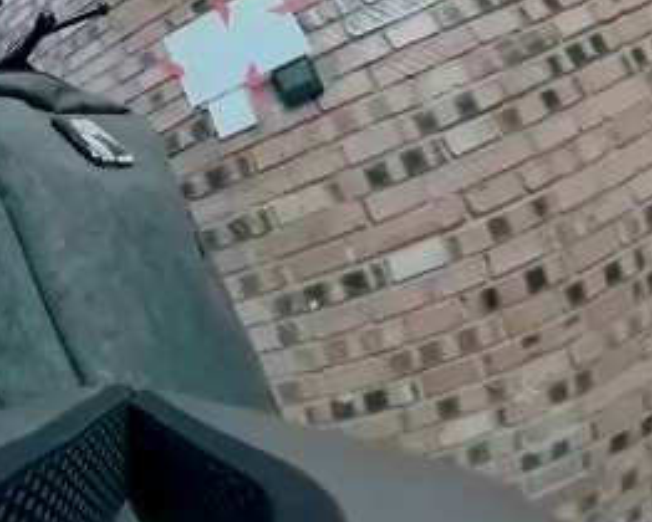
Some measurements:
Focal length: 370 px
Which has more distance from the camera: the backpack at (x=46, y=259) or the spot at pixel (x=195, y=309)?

Farther: the spot at pixel (x=195, y=309)

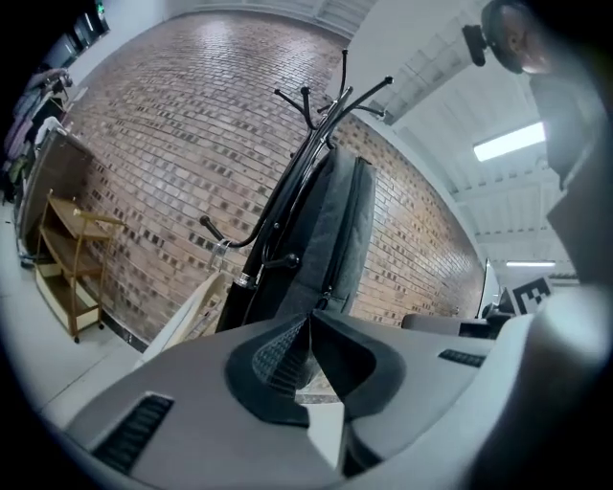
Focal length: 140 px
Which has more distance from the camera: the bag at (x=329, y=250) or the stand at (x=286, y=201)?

Farther: the stand

